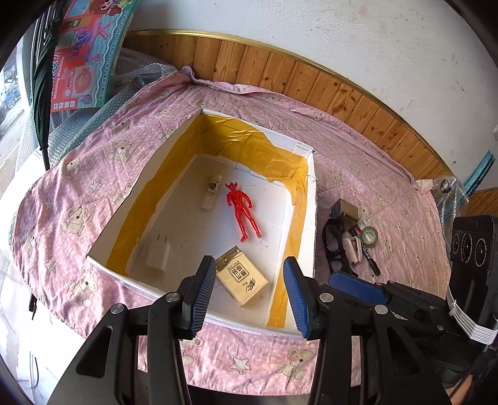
Prompt: If the white charger seen at (159, 253) were knocked directly away from the tissue pack seen at (243, 282), would it slide toward the left or right edge of the picture?
Response: left

Prompt: Scanning the image like a line of English text, which would you come to first, the tissue pack seen at (243, 282) or the white charger seen at (159, 253)?
Response: the white charger

